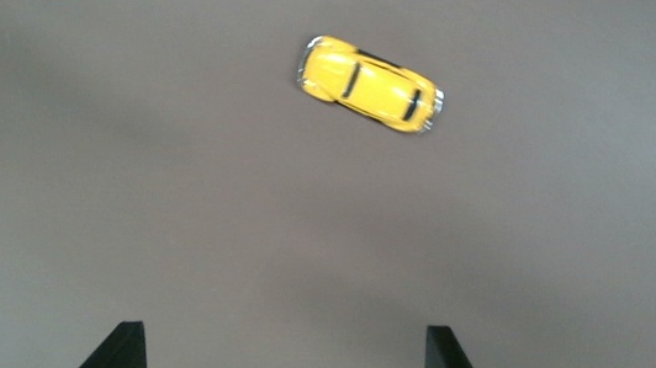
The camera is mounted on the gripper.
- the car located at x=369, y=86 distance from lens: 35 cm
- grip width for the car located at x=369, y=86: 4 cm
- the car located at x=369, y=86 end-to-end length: 11 cm
